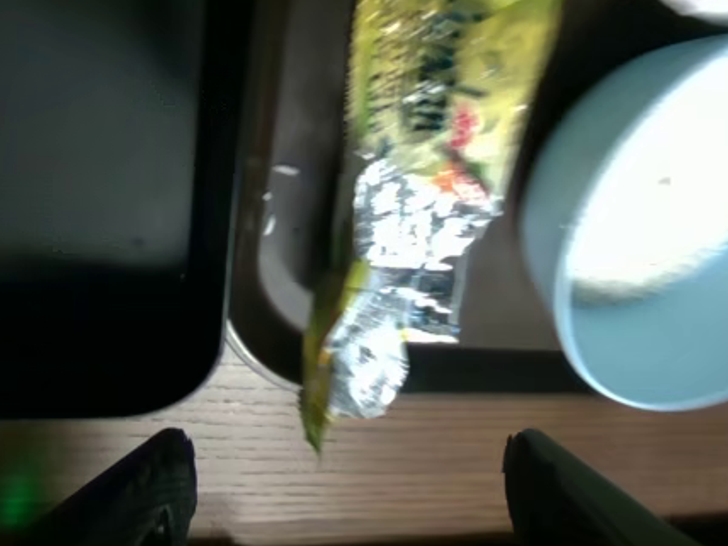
Depth to the bowl seen at (720, 211), please. Answer in meters. -> 0.198 meters
Could you estimate how far the surface at (686, 388) is from the camera? Answer in meters. -> 0.190 meters
Which one is farther, camera-wise: the surface at (220, 463) or the surface at (308, 126)? -> The surface at (220, 463)
how far away is the wrapper seen at (420, 177) from the camera in this shot
Answer in meters. -> 0.156 meters
Judging by depth only, is the surface at (453, 211) nearer to the viewer than the surface at (72, 29)? -> No
